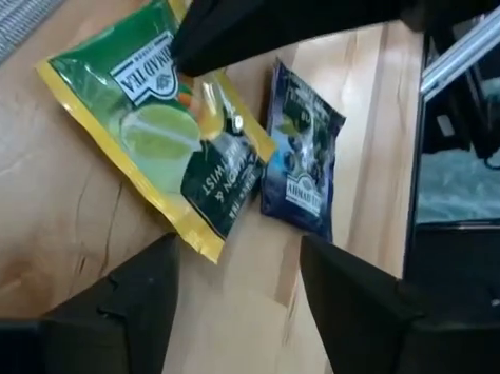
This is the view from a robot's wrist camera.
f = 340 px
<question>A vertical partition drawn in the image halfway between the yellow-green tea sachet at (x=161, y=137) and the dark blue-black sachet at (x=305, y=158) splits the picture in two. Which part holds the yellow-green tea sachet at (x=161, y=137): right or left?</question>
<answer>Left</answer>
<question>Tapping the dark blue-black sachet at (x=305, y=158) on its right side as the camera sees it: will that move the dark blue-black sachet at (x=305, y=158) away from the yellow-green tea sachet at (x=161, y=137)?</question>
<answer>No</answer>
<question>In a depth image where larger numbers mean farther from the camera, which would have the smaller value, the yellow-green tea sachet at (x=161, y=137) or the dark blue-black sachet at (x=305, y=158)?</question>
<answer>The yellow-green tea sachet</answer>
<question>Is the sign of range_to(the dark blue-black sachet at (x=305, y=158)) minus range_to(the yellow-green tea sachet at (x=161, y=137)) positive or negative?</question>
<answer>Positive</answer>
